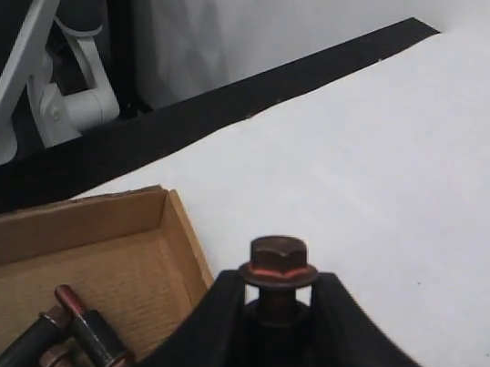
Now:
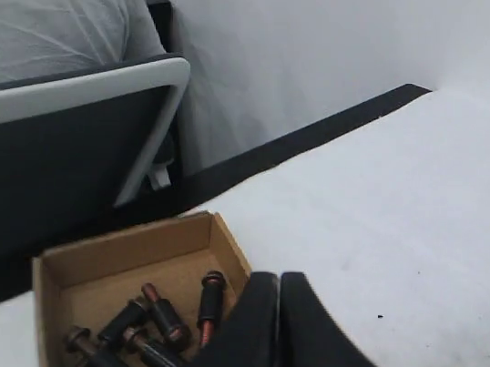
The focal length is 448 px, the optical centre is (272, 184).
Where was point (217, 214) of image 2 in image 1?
[173, 192]
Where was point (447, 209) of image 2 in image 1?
[452, 198]
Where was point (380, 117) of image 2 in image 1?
[380, 60]
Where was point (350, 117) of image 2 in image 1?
[344, 57]
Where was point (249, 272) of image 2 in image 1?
[209, 283]
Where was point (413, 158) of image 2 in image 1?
[416, 122]
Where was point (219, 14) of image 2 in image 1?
out of view
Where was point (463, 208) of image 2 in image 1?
[470, 197]
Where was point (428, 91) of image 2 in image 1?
[436, 32]
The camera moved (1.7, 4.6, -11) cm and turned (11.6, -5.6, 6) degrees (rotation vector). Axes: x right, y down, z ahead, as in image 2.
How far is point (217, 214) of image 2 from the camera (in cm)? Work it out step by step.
In image 1: (173, 192)
Lens distortion: small
Without the rotation = (173, 192) rotated by (-11.6, 5.6, -6) degrees = (222, 292)
Disparity in y = 292 - 214 = 78 px
Pixels from centre = 292 - 184 = 108 px
Depth = (focal length × move down - pixels from centre × move ahead) / disparity = (448 × 4.6 - 108 × (-11)) / 78 = (2060.8 - (-1188)) / 78 = 3248.8 / 78 = 41.7 cm
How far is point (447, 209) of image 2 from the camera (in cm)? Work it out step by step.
In image 1: (452, 198)
Lens distortion: small
Without the rotation = (452, 198) rotated by (-11.6, 5.6, -6) degrees = (516, 270)
Disparity in x = 516 - 447 = 69 px
Pixels from centre = 516 - 272 = 244 px
Depth = (focal length × move right - pixels from centre × move ahead) / disparity = (448 × 1.7 - 244 × (-11)) / 69 = (761.6 - (-2684)) / 69 = 3445.6 / 69 = 49.9 cm
